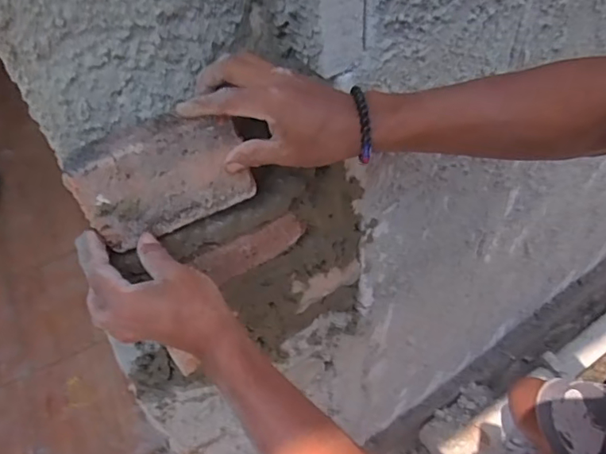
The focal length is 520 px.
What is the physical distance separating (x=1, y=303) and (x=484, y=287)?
54.34 inches

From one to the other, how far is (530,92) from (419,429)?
1033 mm

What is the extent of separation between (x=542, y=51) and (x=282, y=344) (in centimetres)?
48.6

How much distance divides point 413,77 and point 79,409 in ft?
4.19

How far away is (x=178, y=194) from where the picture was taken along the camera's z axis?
446 mm

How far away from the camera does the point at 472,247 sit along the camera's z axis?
82.7cm

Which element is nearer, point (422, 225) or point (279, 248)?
point (279, 248)

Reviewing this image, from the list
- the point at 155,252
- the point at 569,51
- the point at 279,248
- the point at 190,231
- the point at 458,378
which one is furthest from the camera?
the point at 458,378

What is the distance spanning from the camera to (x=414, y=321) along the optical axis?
890 millimetres

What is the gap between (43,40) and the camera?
36.8cm

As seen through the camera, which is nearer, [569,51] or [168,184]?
[168,184]

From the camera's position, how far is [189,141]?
1.392 ft

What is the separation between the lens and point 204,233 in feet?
1.61

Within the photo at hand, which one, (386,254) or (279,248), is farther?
(386,254)

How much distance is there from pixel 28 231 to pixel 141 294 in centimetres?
152.6

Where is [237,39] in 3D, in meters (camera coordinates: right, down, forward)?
(-0.057, -0.161, 0.444)

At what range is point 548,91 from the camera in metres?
0.41

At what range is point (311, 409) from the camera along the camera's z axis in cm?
38.8

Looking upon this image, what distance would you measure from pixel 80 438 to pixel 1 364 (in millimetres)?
344

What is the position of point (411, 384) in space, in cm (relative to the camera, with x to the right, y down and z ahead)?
(23.1, 33.7, 110.4)

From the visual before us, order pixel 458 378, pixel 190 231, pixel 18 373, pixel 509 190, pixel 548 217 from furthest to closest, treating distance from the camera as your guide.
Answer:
pixel 18 373 > pixel 458 378 > pixel 548 217 > pixel 509 190 > pixel 190 231

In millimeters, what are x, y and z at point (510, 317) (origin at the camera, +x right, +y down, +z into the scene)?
(498, 219, 1242)

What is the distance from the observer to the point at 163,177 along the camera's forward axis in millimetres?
433
